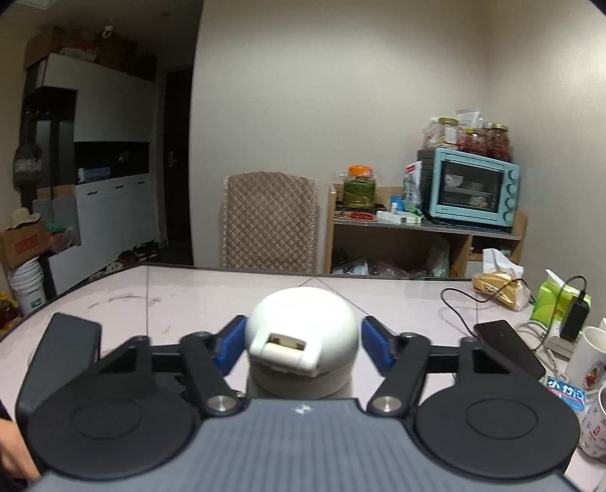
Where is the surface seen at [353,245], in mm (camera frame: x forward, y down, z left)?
(1307, -47, -230)

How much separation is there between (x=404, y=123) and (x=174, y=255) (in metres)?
2.496

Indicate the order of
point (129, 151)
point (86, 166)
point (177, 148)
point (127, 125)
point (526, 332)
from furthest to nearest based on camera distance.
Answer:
1. point (177, 148)
2. point (129, 151)
3. point (127, 125)
4. point (86, 166)
5. point (526, 332)

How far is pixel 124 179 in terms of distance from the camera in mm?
2296

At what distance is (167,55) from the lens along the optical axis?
7.381 ft

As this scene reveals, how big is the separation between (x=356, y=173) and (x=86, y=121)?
7.161ft

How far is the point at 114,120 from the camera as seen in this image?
76.52 inches

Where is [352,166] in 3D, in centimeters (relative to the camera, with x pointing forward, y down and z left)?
(120.9, -39.8, -21.2)

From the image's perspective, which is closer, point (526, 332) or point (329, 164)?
point (526, 332)

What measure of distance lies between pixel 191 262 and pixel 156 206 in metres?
0.883

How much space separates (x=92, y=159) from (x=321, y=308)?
2756 mm

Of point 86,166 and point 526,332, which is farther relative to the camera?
point 86,166

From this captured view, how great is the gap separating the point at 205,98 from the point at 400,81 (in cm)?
98.9

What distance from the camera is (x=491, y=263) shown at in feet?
1.924

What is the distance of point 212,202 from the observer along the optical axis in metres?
1.414

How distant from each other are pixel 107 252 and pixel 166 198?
105.1 cm

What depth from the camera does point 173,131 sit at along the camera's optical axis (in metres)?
2.690

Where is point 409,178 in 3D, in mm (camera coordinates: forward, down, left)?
(1149, -339, -458)

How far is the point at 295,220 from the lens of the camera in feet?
4.129

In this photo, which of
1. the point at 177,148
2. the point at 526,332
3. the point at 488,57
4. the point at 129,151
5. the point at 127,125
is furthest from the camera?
the point at 177,148

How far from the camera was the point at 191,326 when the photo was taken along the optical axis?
43.5 cm

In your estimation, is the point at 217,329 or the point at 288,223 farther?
the point at 288,223

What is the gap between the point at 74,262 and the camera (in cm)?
170.6
